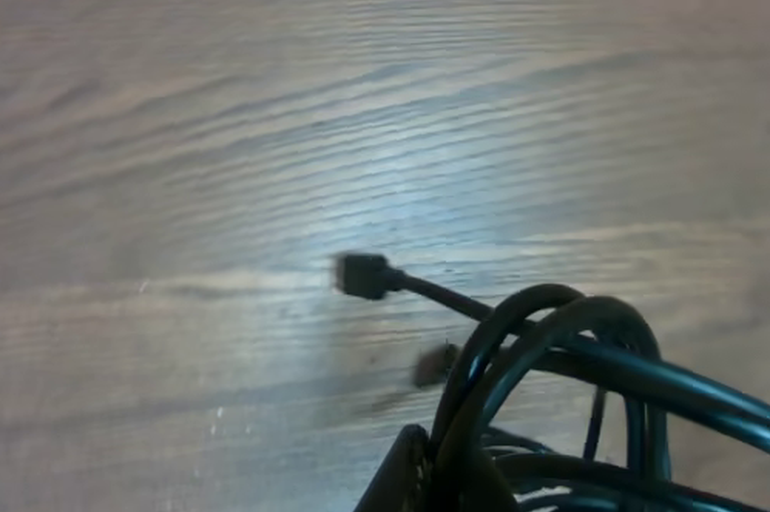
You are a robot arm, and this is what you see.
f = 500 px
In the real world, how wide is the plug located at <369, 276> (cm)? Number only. 2.7
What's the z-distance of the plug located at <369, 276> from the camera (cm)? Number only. 31.6
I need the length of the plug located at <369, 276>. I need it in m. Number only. 0.040
